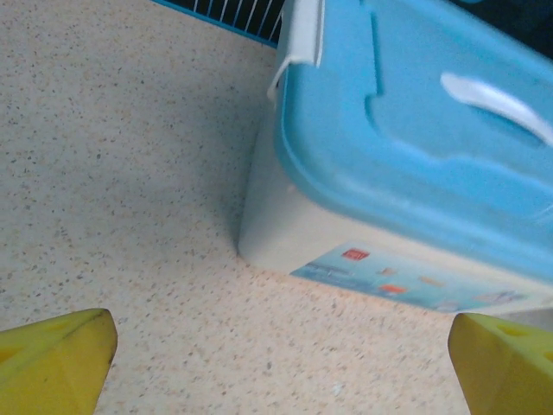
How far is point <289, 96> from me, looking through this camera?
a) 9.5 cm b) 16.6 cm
b
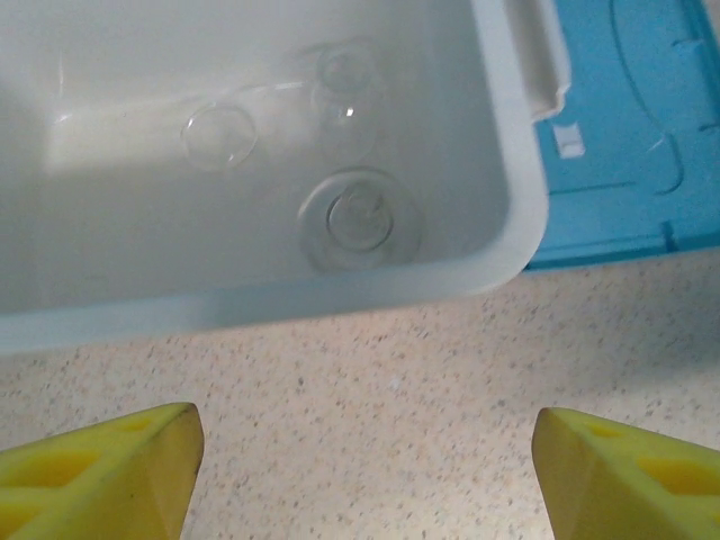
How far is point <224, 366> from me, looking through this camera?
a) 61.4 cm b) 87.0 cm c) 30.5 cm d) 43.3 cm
c
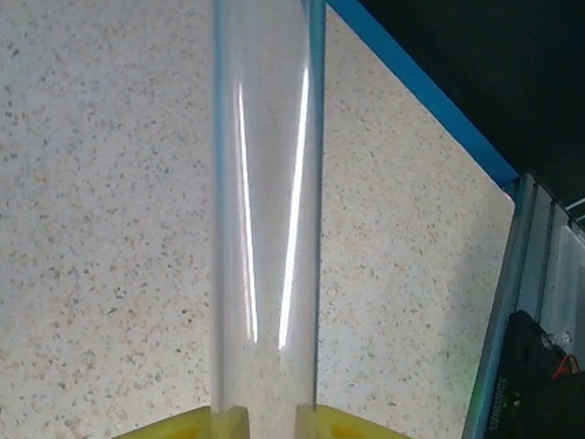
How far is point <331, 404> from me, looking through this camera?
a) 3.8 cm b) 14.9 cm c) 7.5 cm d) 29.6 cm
d
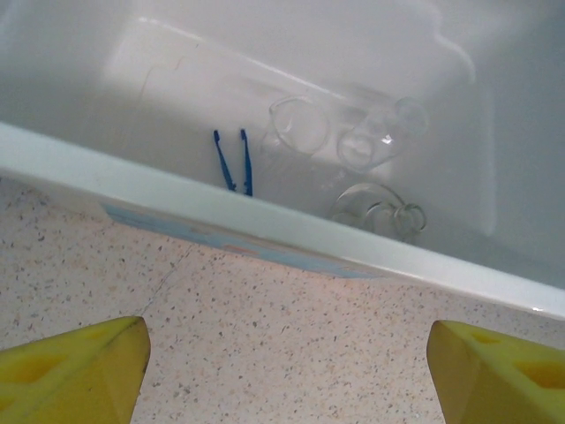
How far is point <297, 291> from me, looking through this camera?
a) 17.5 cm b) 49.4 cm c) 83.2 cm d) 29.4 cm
d
